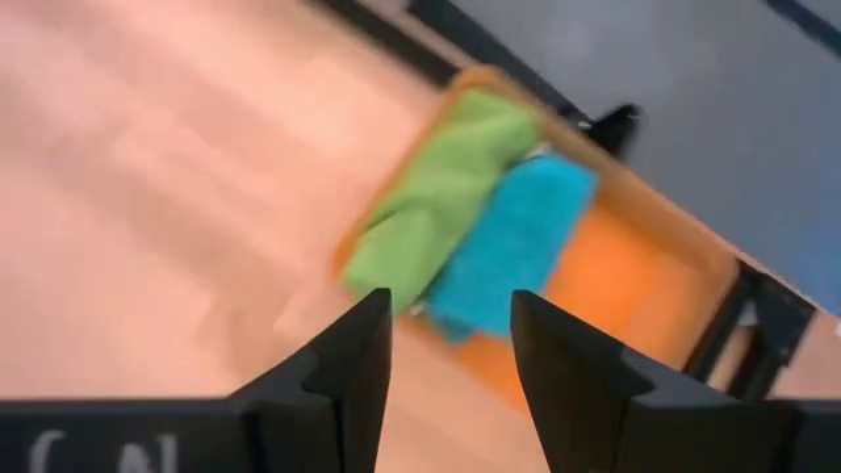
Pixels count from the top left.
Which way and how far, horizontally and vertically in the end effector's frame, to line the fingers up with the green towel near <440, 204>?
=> Right: 0.1 inches, down: 1.2 inches.
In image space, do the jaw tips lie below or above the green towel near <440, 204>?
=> Below.
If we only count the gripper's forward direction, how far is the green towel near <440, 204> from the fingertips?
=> 7.8 inches.
